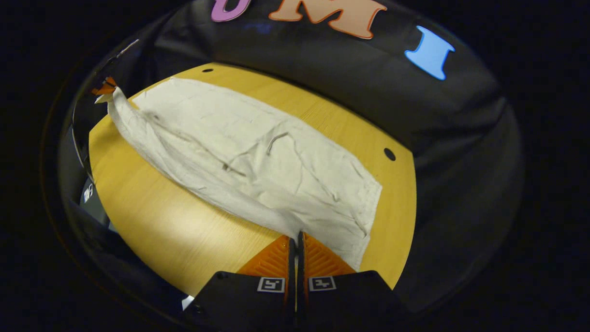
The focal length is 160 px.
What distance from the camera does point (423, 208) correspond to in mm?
536

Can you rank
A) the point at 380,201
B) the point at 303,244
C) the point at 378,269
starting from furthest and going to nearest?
the point at 380,201
the point at 378,269
the point at 303,244

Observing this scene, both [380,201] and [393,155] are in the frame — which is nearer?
[380,201]

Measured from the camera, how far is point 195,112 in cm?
31.1

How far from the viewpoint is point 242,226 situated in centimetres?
20.5

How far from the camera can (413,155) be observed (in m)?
0.509

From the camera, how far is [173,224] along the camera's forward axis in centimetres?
17.1

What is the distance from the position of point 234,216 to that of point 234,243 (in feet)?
0.156

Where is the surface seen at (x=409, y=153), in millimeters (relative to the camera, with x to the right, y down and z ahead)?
(455, -59, 489)

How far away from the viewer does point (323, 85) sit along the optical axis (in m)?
0.467

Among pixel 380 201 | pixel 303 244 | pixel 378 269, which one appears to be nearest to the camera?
pixel 303 244

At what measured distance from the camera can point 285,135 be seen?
0.339m

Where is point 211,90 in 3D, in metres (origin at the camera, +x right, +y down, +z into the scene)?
(-0.257, -0.269, 0.376)

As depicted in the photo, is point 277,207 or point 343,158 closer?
point 277,207

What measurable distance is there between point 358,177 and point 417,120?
0.367m

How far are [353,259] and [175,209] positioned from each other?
309 mm

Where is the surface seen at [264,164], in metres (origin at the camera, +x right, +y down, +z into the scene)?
(-0.056, -0.003, 0.279)

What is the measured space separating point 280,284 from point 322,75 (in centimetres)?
56.8

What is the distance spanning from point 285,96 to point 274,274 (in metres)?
0.506

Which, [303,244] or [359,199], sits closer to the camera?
[303,244]

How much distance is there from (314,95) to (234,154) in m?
0.397

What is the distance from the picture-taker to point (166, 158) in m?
0.213

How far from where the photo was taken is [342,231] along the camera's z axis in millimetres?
233
